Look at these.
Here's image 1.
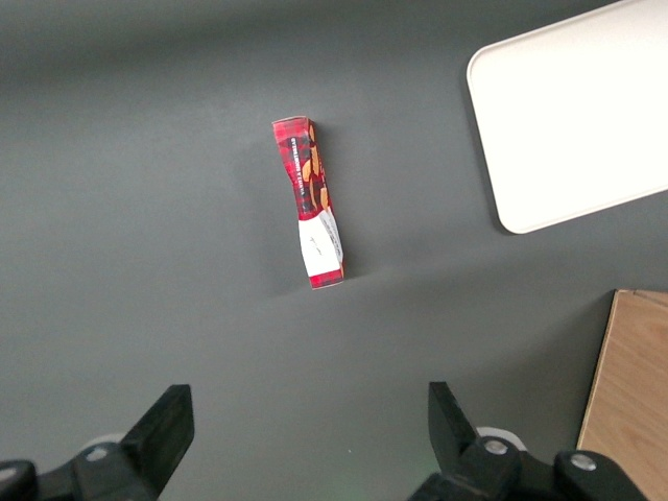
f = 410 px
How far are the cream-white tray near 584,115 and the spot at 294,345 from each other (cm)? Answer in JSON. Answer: {"value_cm": 53.8}
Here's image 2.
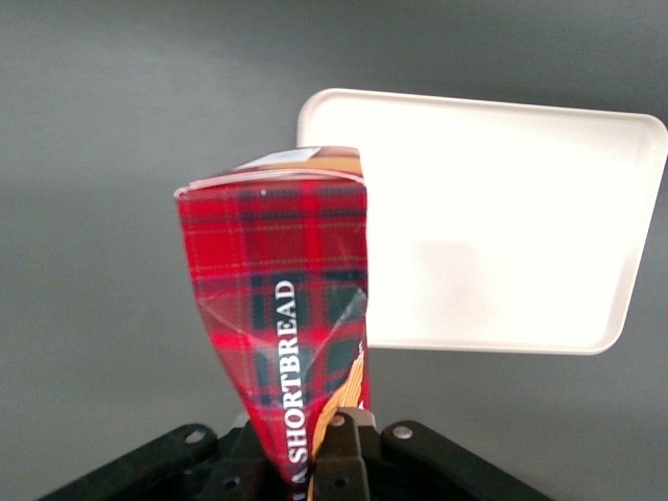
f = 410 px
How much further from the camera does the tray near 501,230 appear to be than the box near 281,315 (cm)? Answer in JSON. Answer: {"value_cm": 34.4}
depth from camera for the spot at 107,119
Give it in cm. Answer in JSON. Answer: {"value_cm": 38.6}
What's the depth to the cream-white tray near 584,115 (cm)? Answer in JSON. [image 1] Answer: {"value_cm": 56.2}
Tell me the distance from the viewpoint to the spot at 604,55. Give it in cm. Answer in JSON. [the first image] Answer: {"value_cm": 54.5}
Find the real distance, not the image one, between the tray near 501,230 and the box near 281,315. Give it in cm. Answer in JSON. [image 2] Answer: {"value_cm": 39.3}
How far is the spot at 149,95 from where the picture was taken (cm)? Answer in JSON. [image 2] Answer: {"value_cm": 38.2}
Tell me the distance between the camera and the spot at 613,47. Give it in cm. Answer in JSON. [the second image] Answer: {"value_cm": 39.1}
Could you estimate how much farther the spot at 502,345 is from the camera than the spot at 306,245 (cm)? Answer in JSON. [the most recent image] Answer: {"value_cm": 37.8}
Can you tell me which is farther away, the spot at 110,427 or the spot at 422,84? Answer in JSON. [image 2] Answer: {"value": "spot at 110,427"}
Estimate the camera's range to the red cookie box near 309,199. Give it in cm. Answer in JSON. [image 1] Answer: {"value_cm": 50.2}
